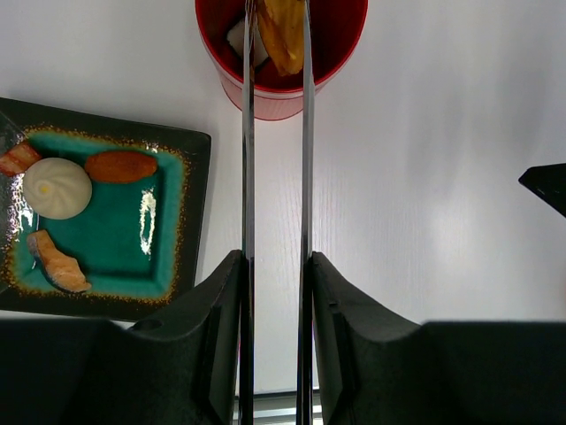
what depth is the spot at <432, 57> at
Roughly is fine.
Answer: 37 cm.
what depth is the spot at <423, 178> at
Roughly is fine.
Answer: 39 cm.
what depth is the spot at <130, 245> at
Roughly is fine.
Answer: 36 cm.
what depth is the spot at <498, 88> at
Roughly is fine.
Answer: 38 cm.
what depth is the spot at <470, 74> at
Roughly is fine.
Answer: 37 cm.
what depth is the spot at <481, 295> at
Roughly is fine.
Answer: 42 cm.
